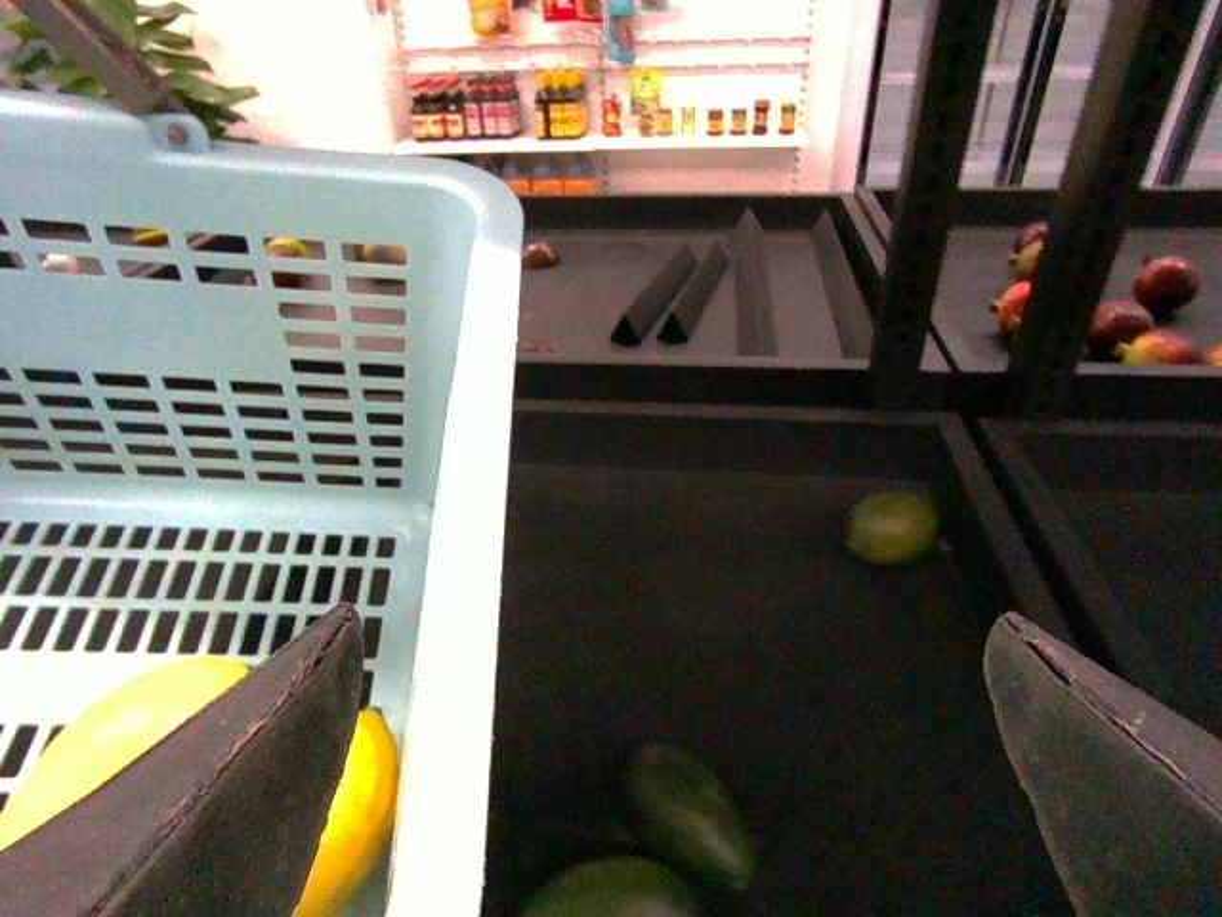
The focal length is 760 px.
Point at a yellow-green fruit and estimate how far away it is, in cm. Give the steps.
Pixel: (894, 528)
Edges: (846, 528), (938, 528)
Size in the image = 938 - 846 = 92 px
Physical size ~ 8.4 cm
Distance = focal length * physical size / size in the image = 760 * 8.4 / 92 = 69.4 cm
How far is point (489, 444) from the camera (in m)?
0.211
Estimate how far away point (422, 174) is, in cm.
28.2
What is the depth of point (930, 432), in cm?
77.0
